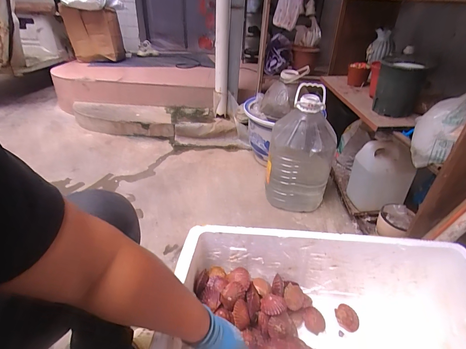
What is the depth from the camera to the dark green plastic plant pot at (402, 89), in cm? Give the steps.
Opposite edges: (408, 54), (395, 117)
Physical size across the view ≈ 21.4 cm
Size in the image = sqrt((408 - 395)^2 + (117 - 54)^2) = 64 px
Focal length ≈ 270 px
Distance = focal length * physical size / size in the image = 270 * 21.4 / 64 = 90.3 cm
